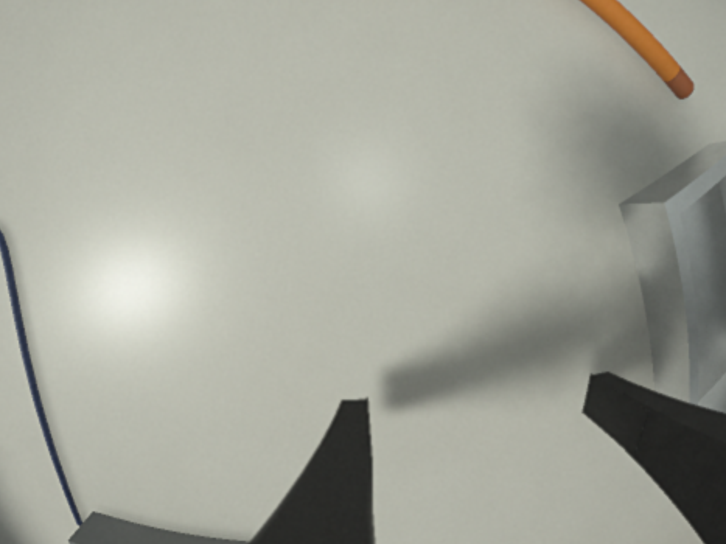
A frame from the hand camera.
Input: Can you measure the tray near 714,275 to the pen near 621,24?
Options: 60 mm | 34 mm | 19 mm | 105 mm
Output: 105 mm
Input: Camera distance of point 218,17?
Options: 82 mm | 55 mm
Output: 82 mm
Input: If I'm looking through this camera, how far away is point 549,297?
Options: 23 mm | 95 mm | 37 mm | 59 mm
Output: 95 mm
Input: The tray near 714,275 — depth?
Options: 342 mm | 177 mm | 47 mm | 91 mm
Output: 91 mm
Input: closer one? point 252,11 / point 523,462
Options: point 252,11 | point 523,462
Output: point 252,11
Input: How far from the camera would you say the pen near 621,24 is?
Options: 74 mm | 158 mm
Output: 74 mm
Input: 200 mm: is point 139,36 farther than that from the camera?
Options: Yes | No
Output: No
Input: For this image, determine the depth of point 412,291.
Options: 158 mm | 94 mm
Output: 94 mm
